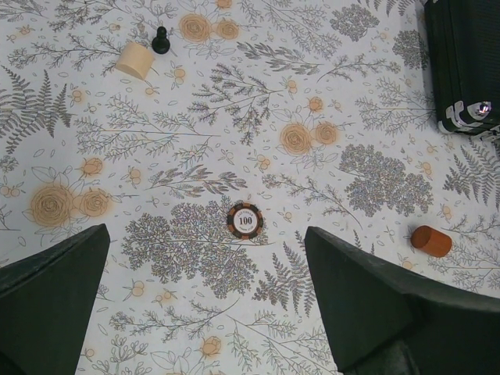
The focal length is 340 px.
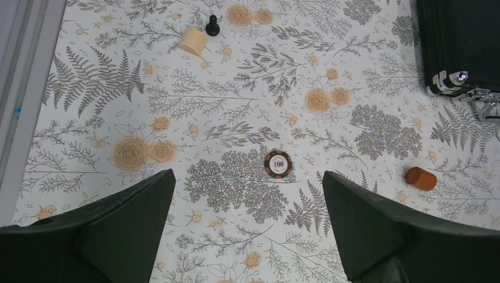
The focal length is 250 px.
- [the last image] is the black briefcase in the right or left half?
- Right.
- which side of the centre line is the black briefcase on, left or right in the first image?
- Right.
